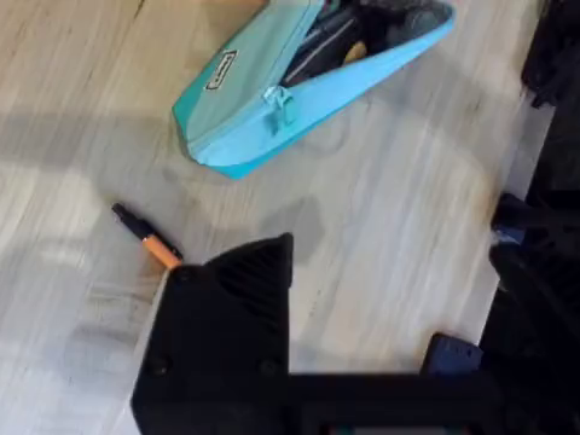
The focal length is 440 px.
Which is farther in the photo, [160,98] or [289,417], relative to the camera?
[160,98]

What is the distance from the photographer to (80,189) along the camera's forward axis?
32.1 centimetres

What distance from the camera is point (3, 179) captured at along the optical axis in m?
0.302

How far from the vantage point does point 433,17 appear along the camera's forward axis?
1.201ft

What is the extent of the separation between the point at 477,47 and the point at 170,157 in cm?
35.4

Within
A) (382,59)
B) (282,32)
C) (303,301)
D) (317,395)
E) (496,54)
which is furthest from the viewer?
(496,54)

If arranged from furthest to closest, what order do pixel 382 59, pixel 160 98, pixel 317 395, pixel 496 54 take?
pixel 496 54, pixel 160 98, pixel 382 59, pixel 317 395

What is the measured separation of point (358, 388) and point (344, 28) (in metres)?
0.337

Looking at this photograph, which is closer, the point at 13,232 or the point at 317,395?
the point at 317,395

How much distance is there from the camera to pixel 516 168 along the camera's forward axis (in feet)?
1.678

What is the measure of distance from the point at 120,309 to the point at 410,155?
0.305 m

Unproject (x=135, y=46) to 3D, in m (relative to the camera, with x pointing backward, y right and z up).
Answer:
(-0.334, -0.116, 0.129)

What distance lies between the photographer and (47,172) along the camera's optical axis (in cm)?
31.3

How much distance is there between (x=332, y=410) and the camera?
0.301 feet

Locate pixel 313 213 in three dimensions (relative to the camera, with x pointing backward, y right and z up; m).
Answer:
(-0.401, 0.022, 0.004)

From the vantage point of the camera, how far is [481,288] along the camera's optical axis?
0.493 m

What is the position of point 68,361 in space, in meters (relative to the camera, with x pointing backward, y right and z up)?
(-0.321, -0.161, -0.105)

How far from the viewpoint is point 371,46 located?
387 millimetres

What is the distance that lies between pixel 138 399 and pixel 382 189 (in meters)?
0.360

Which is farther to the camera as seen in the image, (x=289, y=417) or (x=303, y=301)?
(x=303, y=301)

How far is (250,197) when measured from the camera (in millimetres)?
375

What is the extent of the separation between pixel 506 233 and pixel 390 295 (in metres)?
0.162

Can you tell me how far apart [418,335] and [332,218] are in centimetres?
16.2
